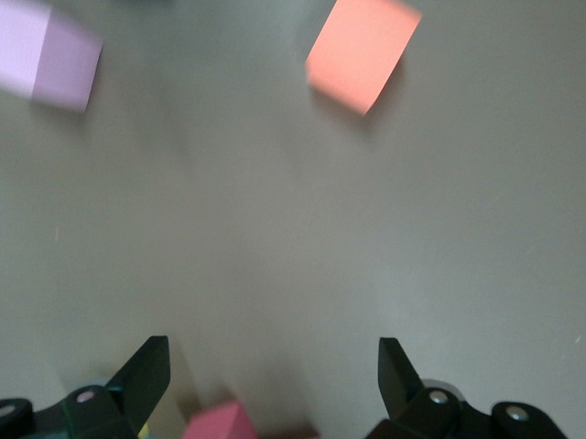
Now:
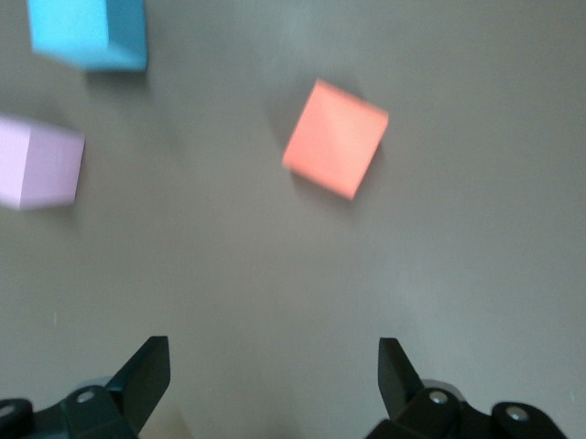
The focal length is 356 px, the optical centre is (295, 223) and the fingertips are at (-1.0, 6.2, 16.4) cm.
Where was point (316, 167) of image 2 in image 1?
[335, 77]
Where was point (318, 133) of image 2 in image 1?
[343, 36]
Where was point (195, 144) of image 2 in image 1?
[215, 54]
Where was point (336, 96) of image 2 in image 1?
out of view
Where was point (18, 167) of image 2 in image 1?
[34, 51]
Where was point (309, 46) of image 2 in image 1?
out of view
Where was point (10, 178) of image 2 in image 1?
[24, 62]
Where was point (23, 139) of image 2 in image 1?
[40, 22]
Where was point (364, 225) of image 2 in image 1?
[380, 149]
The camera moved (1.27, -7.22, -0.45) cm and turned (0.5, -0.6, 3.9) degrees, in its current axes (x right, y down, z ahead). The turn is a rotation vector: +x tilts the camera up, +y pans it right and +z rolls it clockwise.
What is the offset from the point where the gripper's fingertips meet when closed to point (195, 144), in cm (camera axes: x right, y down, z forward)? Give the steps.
Same point in image 1: (215, 54)
Lens distortion: small
Corrected for the turn = (215, 54) rotated by (-0.5, 0.6, -3.9) degrees = (208, 64)
Disparity in y = 64 − 144 = -80 px
Pixels from centre = 64 − 223 = -159 px
Depth = (focal length × move down − pixels from centre × move ahead) / disparity = (356 × (-7.22) − (-159) × (-0.45)) / (-80) = (-2570.32 − 71.55) / (-80) = -2641.87 / (-80) = 33.0 cm
Right of the camera = (x − centre x) × depth / focal length = (195 − 295) × 33.0 / 356 = -9.3 cm
Down from the camera = (y − centre y) × depth / focal length = (144 − 223) × 33.0 / 356 = -7.3 cm
Offset = (right, down, depth) − fingertips = (-9.3, -7.3, 33.0) − (-1.0, 6.2, 16.4) = (-8.3, -13.5, 16.6) cm
Is that point where the fingertips would close? no
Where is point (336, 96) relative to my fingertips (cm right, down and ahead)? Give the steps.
Same point in image 1: out of view, so can't triangulate
Depth by eye ≈ 25.5 cm
Right of the camera = (x − centre x) × depth / focal length = (336 − 295) × 25.5 / 356 = 2.9 cm
Down from the camera = (y − centre y) × depth / focal length = (96 − 223) × 25.5 / 356 = -9.1 cm
Offset = (right, down, depth) − fingertips = (2.9, -9.1, 25.5) − (-1.0, 6.2, 16.4) = (3.9, -15.3, 9.1) cm
Is that point where the fingertips would close? no
